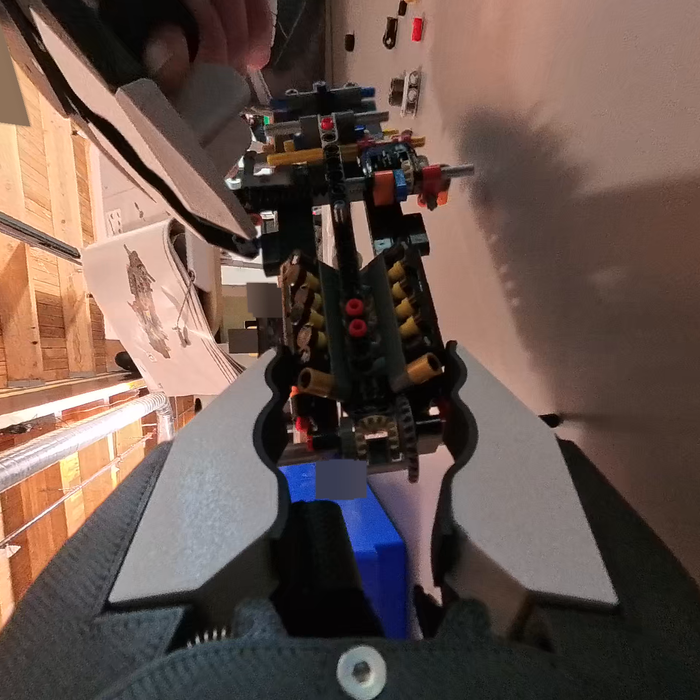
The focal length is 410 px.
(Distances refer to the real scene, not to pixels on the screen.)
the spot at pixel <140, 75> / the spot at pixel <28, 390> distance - 4602 mm.
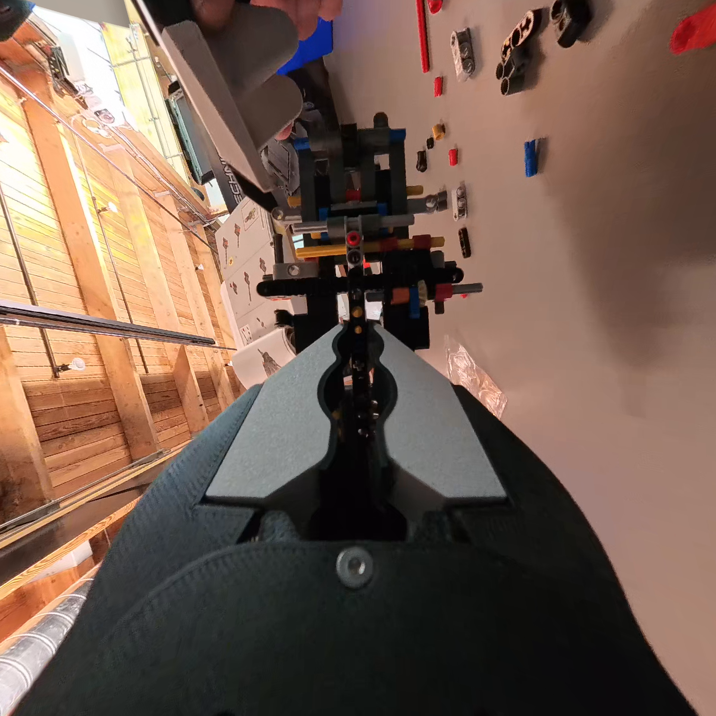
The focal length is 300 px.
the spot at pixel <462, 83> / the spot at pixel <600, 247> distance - 144 mm.
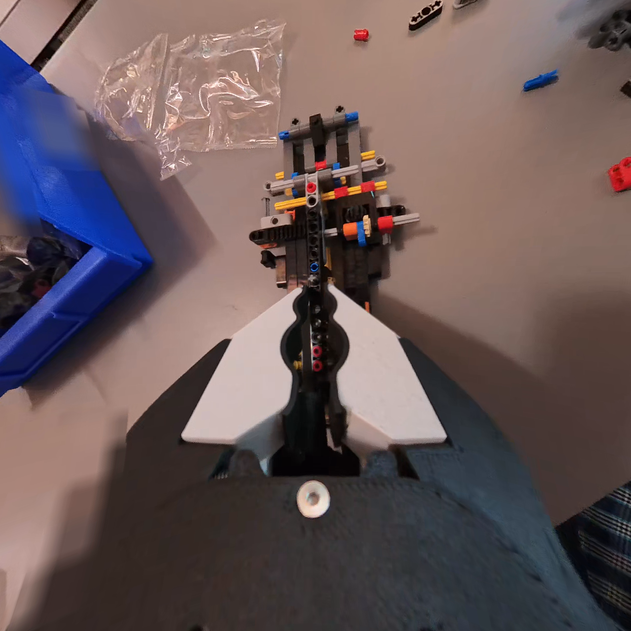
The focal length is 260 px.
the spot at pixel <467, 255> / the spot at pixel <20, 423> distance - 404 mm.
